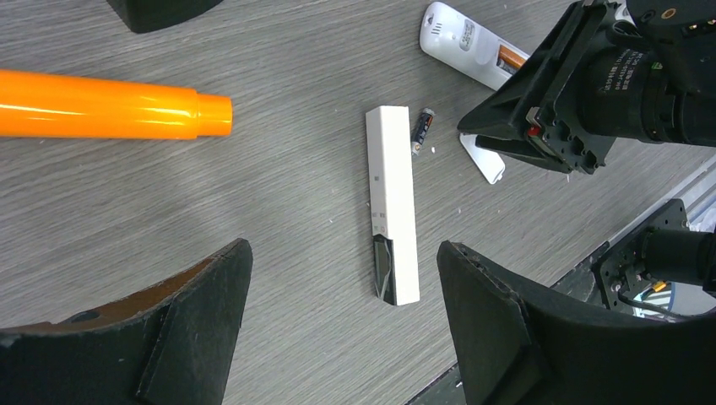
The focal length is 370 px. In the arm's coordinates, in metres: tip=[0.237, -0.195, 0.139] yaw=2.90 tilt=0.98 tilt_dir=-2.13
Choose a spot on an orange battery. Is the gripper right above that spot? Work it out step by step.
Orange battery: at (53, 105)
Going straight down, the gripper lands at: (277, 234)
Gap right in the image ≈ -0.123 m
Gap up in the image ≈ 0.070 m
Image right, in the arm's axes = (cos(yaw), sin(yaw)) = (cos(2.90), sin(2.90)) = (-0.971, 0.239)
Image up, in the arm's axes = (-sin(yaw), cos(yaw)) = (-0.239, -0.971)
Move = gap right × image right + gap up × image up = -0.123 × (-0.971, 0.239) + 0.070 × (-0.239, -0.971) = (0.103, -0.097) m
Goal = tip + move = (0.237, -0.195) + (0.103, -0.097) = (0.340, -0.292) m
Length of the move = √(0.103² + (-0.097)²) = 0.141 m
Lined up (within 0.02 m)? 0.141 ≥ 0.02, so no
